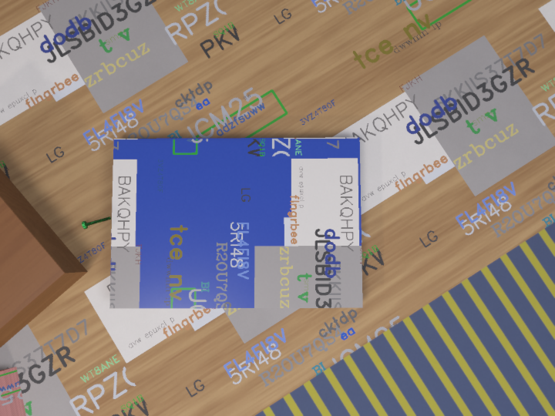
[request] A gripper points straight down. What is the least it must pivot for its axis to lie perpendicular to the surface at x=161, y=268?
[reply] 0°
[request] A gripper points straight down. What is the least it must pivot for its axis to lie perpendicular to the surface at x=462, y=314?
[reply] 0°
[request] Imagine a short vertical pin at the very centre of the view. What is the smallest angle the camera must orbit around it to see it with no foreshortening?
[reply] 85°
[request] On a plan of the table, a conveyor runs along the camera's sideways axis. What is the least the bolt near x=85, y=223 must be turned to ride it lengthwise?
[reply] 16°
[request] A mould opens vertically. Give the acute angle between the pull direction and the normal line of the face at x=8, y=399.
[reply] 41°
